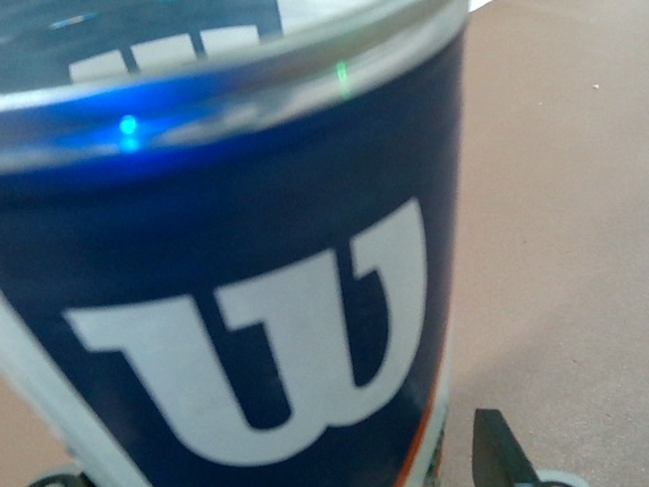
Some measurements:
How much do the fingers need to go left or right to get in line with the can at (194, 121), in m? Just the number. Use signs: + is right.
-0.017
